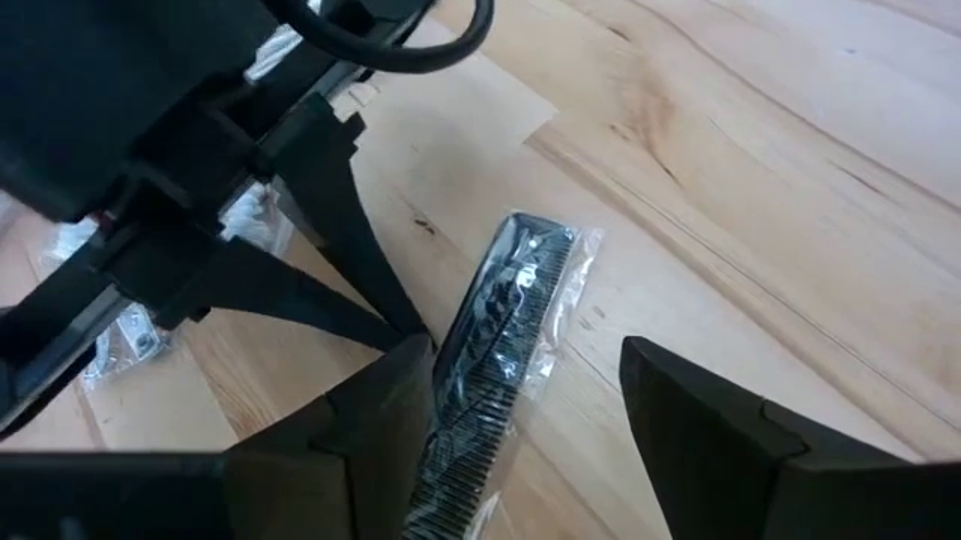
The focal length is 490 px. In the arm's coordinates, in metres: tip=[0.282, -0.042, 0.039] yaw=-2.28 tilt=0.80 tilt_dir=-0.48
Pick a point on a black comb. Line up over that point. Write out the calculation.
Black comb: at (488, 345)
Going straight down, the gripper lands at: (550, 394)
Offset right in the image ≈ -0.020 m
Offset up in the image ≈ 0.017 m
Image right, in the arm's axes = (cos(yaw), sin(yaw)) = (cos(-2.28), sin(-2.28)) = (-0.651, -0.759)
Image up, in the arm's axes = (-sin(yaw), cos(yaw)) = (0.759, -0.651)
Move = offset right * image right + offset up * image up = -0.020 * (-0.651, -0.759) + 0.017 * (0.759, -0.651) = (0.026, 0.004) m
Target = tip + move = (0.282, -0.042) + (0.026, 0.004) = (0.308, -0.038) m
Length of the move = sqrt(0.026^2 + 0.004^2) = 0.026 m
Lined up before moving (within 0.02 m)? 0.026 >= 0.02, so no
